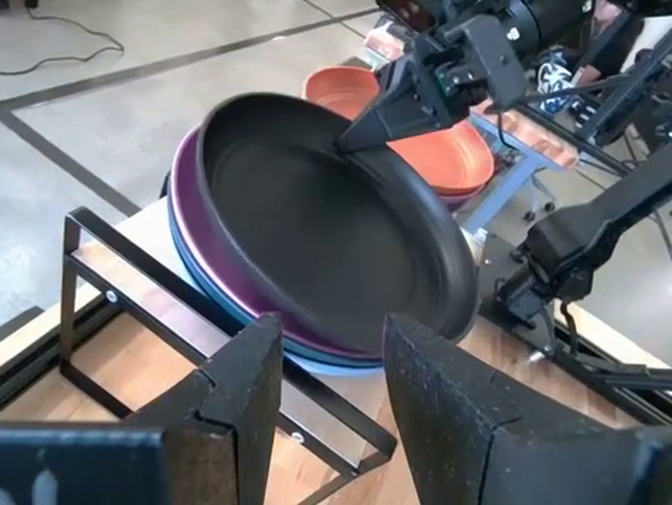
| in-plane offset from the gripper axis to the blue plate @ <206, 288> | Left 57mm / down 40mm. |
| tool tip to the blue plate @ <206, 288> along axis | 115mm. |
